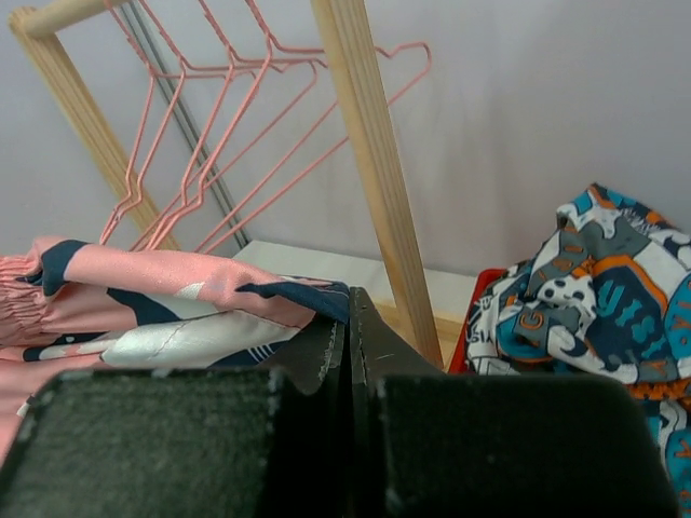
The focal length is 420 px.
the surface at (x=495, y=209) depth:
65.9 cm.
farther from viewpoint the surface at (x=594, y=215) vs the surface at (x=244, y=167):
The surface at (x=244, y=167).
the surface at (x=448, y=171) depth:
66.0 cm.
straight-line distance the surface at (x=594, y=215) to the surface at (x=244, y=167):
70.3 cm.
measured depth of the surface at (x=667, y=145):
48.6 cm.
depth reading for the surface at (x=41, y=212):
76.4 cm.
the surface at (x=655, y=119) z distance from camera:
47.7 cm.
